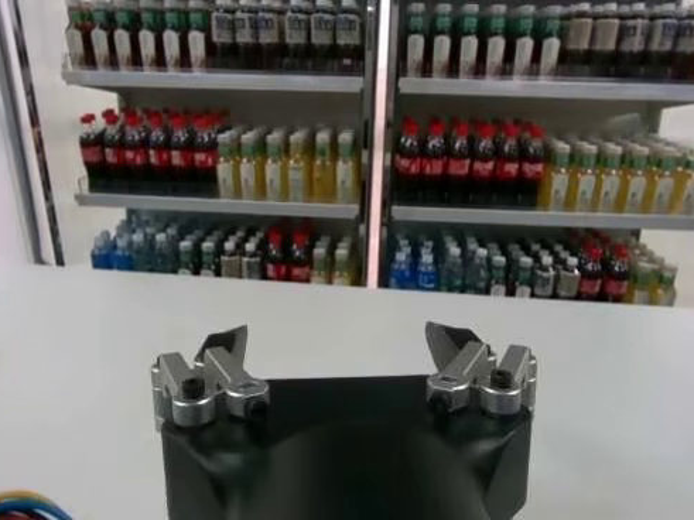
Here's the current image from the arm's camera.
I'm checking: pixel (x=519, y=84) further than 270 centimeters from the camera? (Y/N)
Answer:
N
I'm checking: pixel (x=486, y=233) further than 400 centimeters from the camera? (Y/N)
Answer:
N
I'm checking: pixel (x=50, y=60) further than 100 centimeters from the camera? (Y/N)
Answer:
Y
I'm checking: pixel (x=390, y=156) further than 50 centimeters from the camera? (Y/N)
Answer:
Y
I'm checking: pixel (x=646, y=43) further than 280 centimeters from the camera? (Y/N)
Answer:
N
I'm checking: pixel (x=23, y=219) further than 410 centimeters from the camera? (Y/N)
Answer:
N
